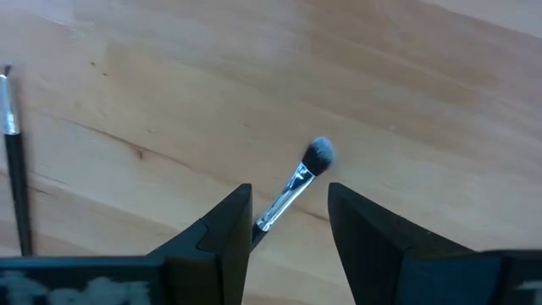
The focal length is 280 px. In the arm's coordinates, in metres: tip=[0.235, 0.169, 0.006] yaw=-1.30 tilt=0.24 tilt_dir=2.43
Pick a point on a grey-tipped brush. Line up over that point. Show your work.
Grey-tipped brush: at (298, 183)
Spot straight below the gripper: (300, 174)
Offset right in the picture ≈ 0.000 m
Offset up in the picture ≈ -0.005 m
Picture right, in the arm's axes = (cos(yaw), sin(yaw)) = (cos(-1.30), sin(-1.30)) = (0.267, -0.964)
Picture up, in the arm's axes = (-sin(yaw), cos(yaw)) = (0.964, 0.267)
Move = offset right × picture right + offset up × picture up = 0.000 × (0.267, -0.964) + (-0.005) × (0.964, 0.267) = (-0.005, -0.001) m
Goal = tip + move = (0.235, 0.169) + (-0.005, -0.001) = (0.230, 0.168) m
Length of the move = √((-0.005)² + (-0.001)²) = 0.005 m
Already lined up (within 0.02 m)? 0.005 < 0.02, so yes
